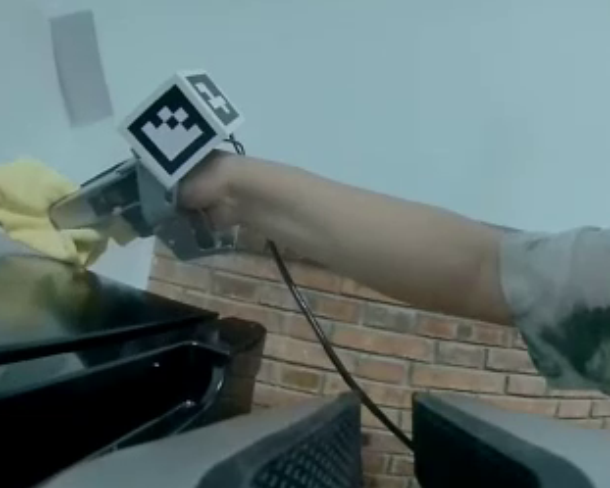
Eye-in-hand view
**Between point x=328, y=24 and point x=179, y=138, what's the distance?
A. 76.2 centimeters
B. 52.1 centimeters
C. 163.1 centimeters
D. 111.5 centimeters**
B

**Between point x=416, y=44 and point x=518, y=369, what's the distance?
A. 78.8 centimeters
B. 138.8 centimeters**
A

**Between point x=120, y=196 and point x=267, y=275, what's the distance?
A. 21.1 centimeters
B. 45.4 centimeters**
B

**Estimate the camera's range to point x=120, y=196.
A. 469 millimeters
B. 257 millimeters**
B

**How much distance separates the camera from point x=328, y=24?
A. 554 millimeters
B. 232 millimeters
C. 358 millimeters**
A

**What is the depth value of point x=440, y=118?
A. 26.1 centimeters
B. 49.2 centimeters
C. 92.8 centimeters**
B

